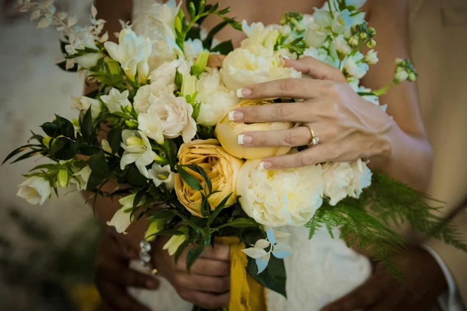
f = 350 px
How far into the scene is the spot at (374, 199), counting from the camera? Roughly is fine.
Around 0.45 m.
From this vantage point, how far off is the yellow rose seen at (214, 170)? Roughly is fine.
Maybe 0.39 m.
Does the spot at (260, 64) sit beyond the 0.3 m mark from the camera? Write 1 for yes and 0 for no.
1
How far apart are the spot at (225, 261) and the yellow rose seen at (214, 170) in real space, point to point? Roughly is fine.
0.18 m
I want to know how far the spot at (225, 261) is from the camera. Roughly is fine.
Maybe 0.50 m.
